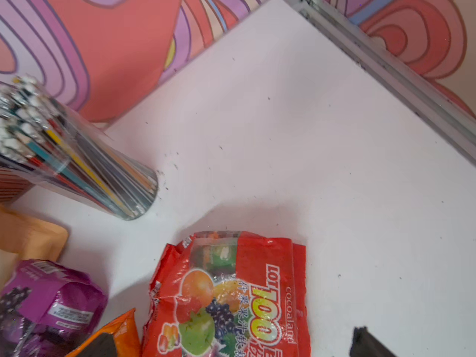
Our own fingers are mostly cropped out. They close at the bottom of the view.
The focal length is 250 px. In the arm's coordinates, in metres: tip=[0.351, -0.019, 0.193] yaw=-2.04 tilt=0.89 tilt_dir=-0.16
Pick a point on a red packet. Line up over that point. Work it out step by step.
Red packet: pixel (226, 317)
Going straight down, the gripper lands at: (283, 323)
Offset right in the picture ≈ -0.051 m
Offset up in the picture ≈ 0.005 m
Picture right, in the arm's axes = (cos(yaw), sin(yaw)) = (cos(-2.04), sin(-2.04)) = (-0.452, -0.892)
Picture up, in the arm's axes = (-sin(yaw), cos(yaw)) = (0.892, -0.452)
Move = offset right * picture right + offset up * picture up = -0.051 * (-0.452, -0.892) + 0.005 * (0.892, -0.452) = (0.028, 0.043) m
New position = tip + move = (0.351, -0.019) + (0.028, 0.043) = (0.379, 0.024) m
Distance to move = sqrt(0.028^2 + 0.043^2) = 0.051 m
Lined up before moving (within 0.02 m)? 0.051 >= 0.02, so no
